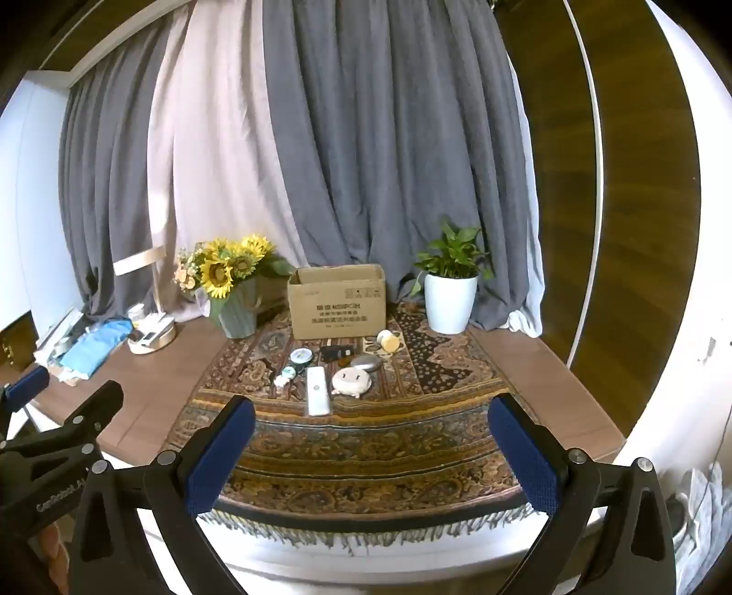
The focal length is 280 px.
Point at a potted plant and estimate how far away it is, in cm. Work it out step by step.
Pixel: (453, 269)
Opposite edges: (444, 222), (466, 326)
Size in pixels = √((466 − 444)² + (326 − 222)²) = 106 px
Actual size ≈ 27.3 cm
Depth = focal length × actual size / size in pixels = 280 × 27.3 / 106 = 72.1 cm
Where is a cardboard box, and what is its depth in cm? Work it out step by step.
Pixel: (334, 302)
Opposite edges: (289, 304), (385, 299)
Size in pixels = √((385 − 289)² + (304 − 299)²) = 96 px
Actual size ≈ 22.6 cm
Depth = focal length × actual size / size in pixels = 280 × 22.6 / 96 = 65.9 cm
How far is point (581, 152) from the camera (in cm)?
39.4
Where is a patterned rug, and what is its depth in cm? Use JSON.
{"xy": [407, 455], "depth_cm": 36.9}
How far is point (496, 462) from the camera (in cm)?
33.5
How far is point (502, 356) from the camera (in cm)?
59.4
